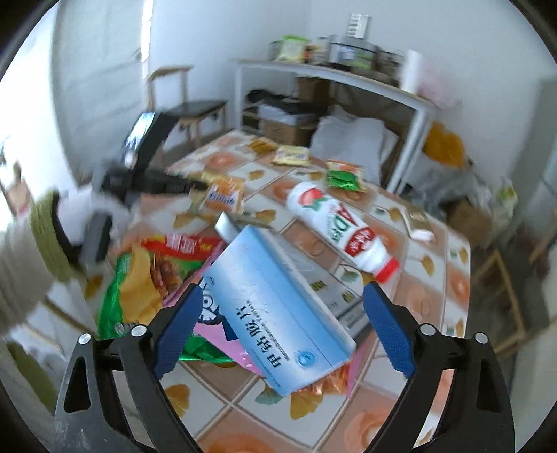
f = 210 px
Comparing point x=153, y=276 and point x=232, y=348, the more distant object is point x=153, y=276.
Between point x=225, y=238 and point x=218, y=310, the one closer to the camera is point x=218, y=310.
Point x=428, y=150 and point x=321, y=410 differ in depth, and the closer of them is point x=321, y=410.
In the real scene, point x=428, y=150 and point x=218, y=310 are separated by 67.5 in, point to point.
Between point x=232, y=348 and point x=153, y=276, the distance is 4.8 in.
